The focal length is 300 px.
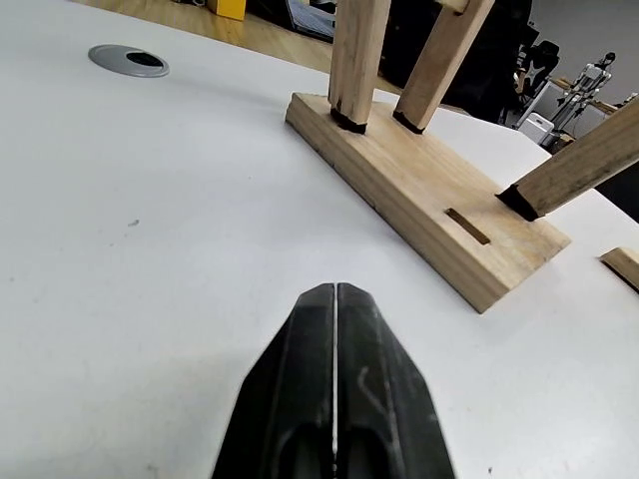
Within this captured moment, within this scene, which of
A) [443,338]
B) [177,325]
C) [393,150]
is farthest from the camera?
[393,150]

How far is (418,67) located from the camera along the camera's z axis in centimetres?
29.0

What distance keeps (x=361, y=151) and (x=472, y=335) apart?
0.504ft

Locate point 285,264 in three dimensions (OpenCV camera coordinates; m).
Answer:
(-0.023, 0.002, 0.165)

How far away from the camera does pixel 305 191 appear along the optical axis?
217 mm

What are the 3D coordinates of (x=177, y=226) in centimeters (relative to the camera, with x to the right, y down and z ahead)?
(-7.8, -1.9, 15.7)

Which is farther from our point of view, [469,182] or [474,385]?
[469,182]

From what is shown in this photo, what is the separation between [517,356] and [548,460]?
0.055m

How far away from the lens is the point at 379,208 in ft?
0.748

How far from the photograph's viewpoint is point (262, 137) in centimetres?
24.7

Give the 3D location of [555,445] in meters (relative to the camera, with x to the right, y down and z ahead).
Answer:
(0.113, 0.091, 0.149)

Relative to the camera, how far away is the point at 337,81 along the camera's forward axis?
0.244m

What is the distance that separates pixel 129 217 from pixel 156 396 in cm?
9.1

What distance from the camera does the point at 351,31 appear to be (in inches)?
8.61

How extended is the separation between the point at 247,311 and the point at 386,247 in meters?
0.108

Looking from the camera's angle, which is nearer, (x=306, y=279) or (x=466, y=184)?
(x=306, y=279)

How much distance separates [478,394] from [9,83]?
33.5 centimetres

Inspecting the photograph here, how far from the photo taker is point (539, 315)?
0.713ft

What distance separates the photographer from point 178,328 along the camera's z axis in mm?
124

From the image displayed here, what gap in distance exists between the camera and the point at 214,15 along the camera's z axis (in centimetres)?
48.4

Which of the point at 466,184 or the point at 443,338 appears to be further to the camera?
the point at 466,184

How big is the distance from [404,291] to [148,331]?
0.135 meters

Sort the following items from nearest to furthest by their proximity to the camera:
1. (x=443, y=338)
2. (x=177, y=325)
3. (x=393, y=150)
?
(x=177, y=325) → (x=443, y=338) → (x=393, y=150)
